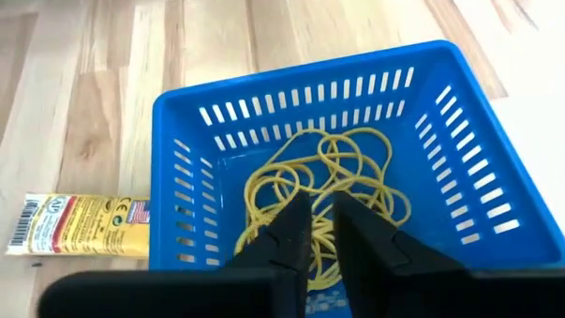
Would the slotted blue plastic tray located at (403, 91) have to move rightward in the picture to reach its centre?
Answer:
no
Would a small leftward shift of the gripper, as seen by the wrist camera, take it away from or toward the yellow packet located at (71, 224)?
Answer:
toward
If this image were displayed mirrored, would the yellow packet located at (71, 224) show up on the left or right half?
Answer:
right
